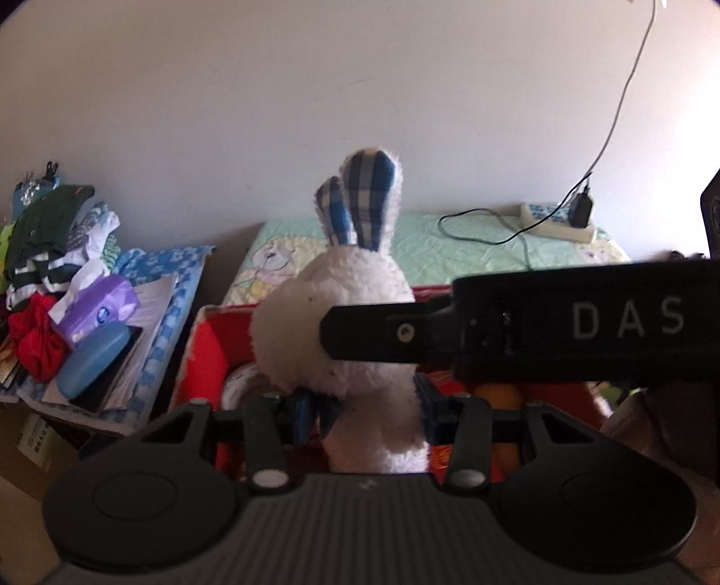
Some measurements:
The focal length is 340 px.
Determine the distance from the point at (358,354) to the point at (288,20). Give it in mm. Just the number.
608
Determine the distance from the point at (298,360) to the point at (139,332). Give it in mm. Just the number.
435
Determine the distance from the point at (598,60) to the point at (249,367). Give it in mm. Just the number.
815
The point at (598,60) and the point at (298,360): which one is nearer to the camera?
point at (298,360)
